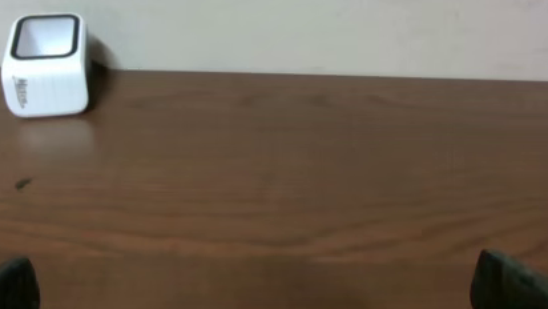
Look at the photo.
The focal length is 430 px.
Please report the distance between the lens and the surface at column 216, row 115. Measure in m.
0.499 m.
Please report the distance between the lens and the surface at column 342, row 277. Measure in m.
0.310 m.
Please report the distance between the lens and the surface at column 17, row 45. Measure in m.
0.464 m.
